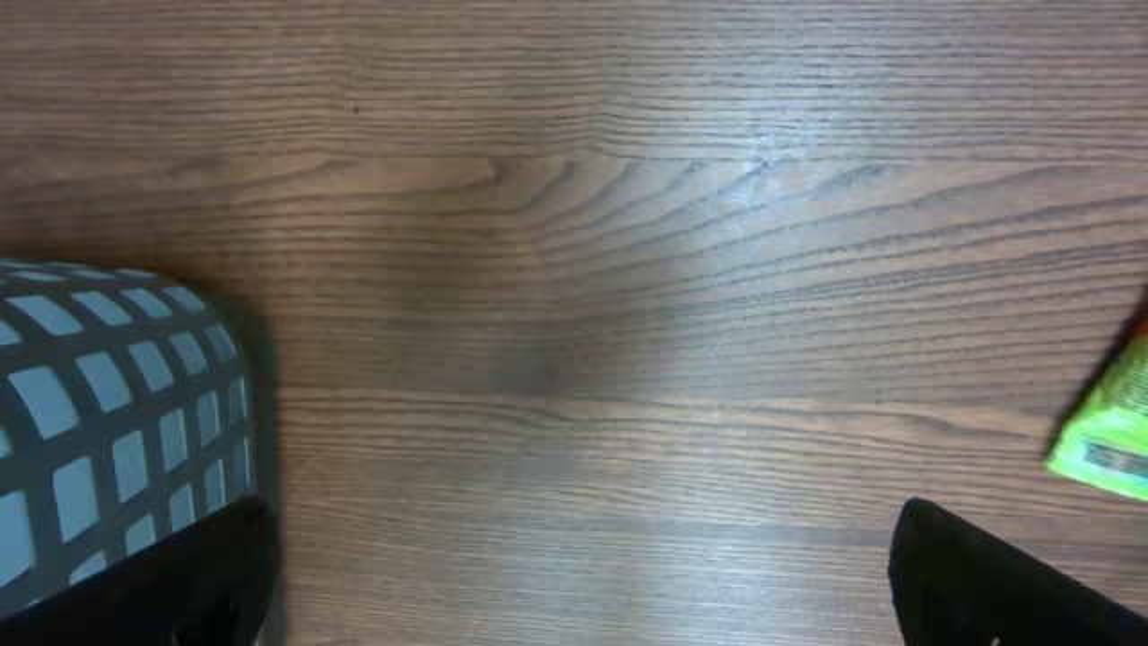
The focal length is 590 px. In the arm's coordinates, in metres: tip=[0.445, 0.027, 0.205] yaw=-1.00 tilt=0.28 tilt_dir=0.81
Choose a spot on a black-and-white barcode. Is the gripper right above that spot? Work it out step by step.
Black-and-white barcode: at (1105, 456)
Where the gripper would land: (602, 316)
Gap right in the image ≈ 0.252 m
Gap up in the image ≈ -0.065 m
Image right, in the arm's axes = (cos(yaw), sin(yaw)) = (cos(-1.00), sin(-1.00)) = (0.540, -0.841)
Image up, in the arm's axes = (-sin(yaw), cos(yaw)) = (0.841, 0.540)
Move = gap right × image right + gap up × image up = 0.252 × (0.540, -0.841) + (-0.065) × (0.841, 0.540) = (0.081, -0.247) m
New position = tip + move = (0.445, 0.027) + (0.081, -0.247) = (0.526, -0.220) m
Distance to move = √(0.081² + (-0.247)²) = 0.260 m
Lined up (within 0.02 m)? 0.260 ≥ 0.02, so no
